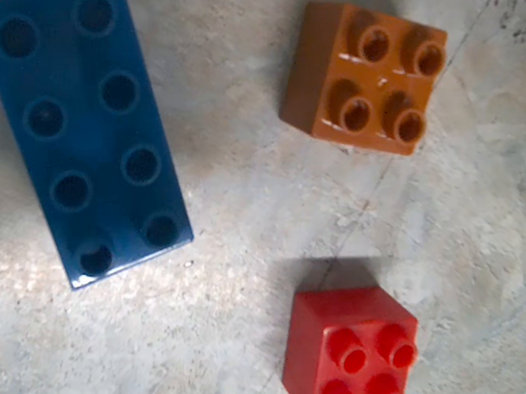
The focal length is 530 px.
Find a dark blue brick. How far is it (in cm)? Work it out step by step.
Position in the image: (59, 42)
Endpoints: (20, 149), (156, 107)
Span in pixels = sqrt((156 - 20)^2 + (149 - 107)^2) = 142 px
Actual span: about 3.1 cm
Distance = focal length * actual span / span in pixels = 530 * 3.1 / 142 = 11.6 cm
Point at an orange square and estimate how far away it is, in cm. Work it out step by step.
Position in the image: (370, 59)
Endpoints: (294, 61), (430, 95)
Span in pixels = sqrt((430 - 294)^2 + (95 - 61)^2) = 140 px
Actual span: about 3.7 cm
Distance = focal length * actual span / span in pixels = 530 * 3.7 / 140 = 14.0 cm
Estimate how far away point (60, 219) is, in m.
0.122
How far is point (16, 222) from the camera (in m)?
0.139
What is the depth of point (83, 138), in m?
0.119
